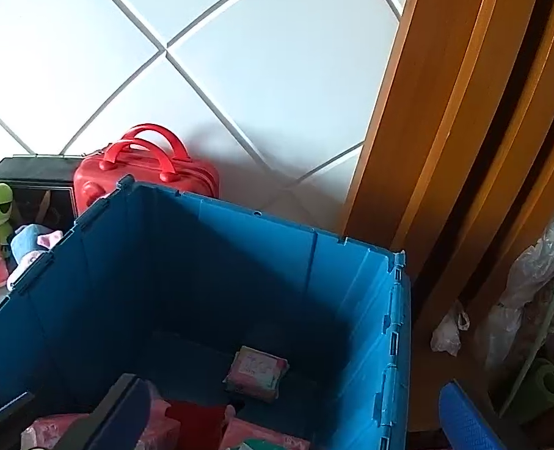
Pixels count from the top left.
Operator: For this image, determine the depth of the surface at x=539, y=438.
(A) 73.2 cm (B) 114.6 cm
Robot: A
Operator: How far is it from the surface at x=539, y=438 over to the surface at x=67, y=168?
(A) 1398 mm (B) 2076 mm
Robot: A
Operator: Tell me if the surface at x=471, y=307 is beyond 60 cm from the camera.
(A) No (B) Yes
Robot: B
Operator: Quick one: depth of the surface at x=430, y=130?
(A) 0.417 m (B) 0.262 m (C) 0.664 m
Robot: C
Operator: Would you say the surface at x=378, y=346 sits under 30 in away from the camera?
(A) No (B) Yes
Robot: B
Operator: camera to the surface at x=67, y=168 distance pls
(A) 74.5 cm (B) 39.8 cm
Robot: A
